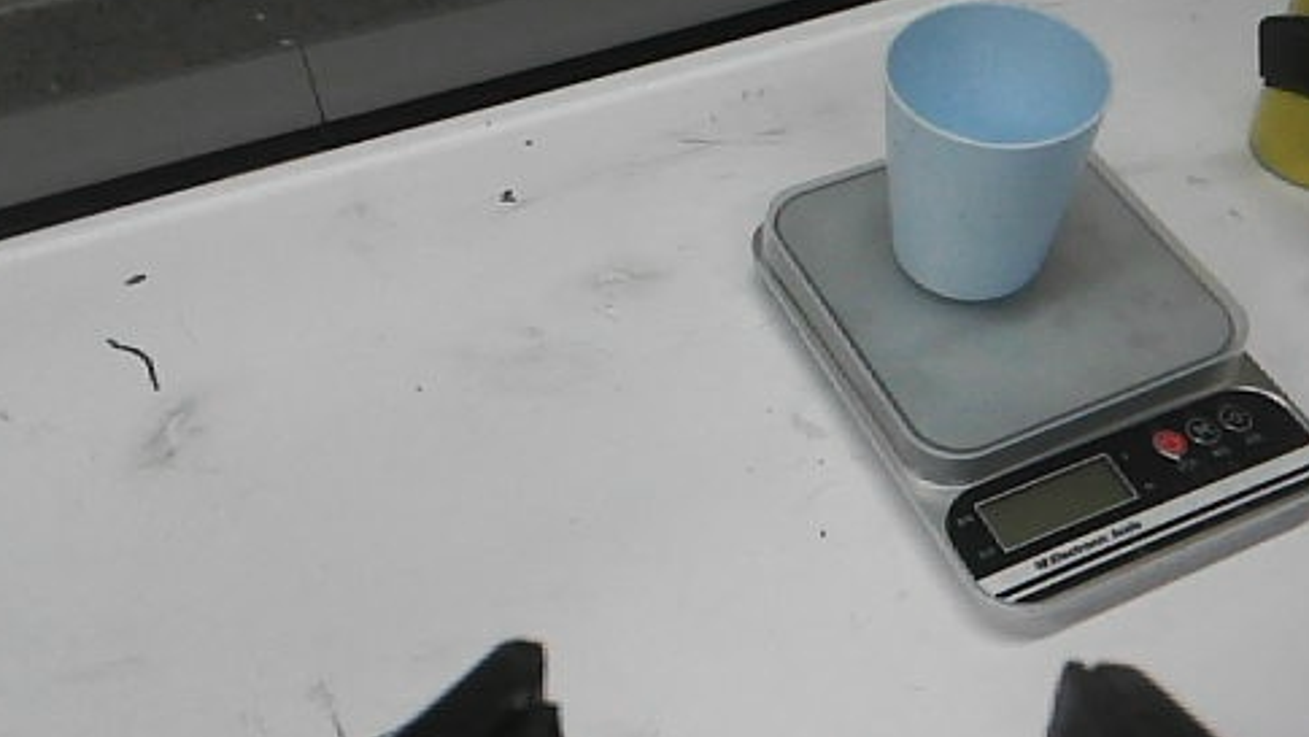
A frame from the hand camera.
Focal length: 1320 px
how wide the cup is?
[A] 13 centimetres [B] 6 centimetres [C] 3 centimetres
B
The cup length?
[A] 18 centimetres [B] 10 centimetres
B
